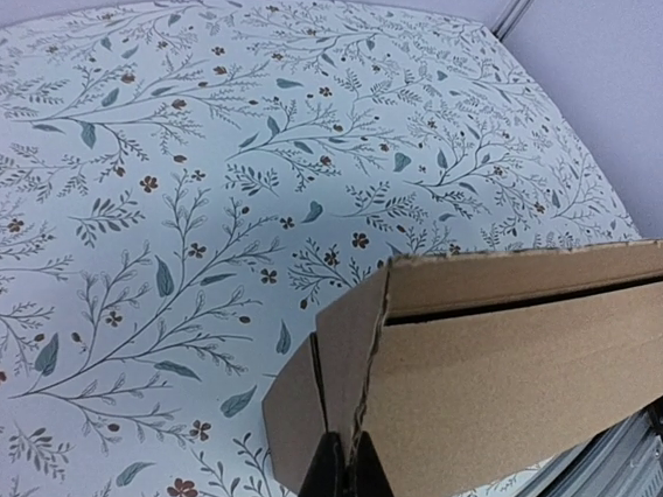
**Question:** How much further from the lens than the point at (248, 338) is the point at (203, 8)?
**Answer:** Approximately 0.174 m.

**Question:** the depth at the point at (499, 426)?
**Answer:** The camera is 0.118 m from the point at (499, 426).

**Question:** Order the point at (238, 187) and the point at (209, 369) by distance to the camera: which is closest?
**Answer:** That's the point at (209, 369).

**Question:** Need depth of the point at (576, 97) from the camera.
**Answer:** That's 0.662 m.

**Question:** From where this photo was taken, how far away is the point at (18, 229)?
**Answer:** About 0.266 m.

